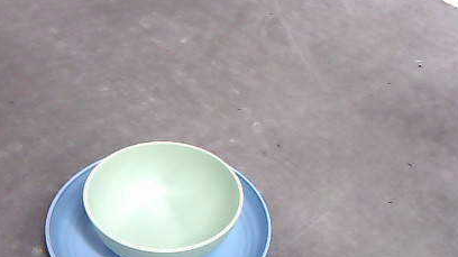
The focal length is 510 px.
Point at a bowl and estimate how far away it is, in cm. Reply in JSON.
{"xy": [161, 200], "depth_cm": 51.3}
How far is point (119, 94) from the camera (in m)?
0.639
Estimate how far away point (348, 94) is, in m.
0.732
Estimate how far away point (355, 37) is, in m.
0.861
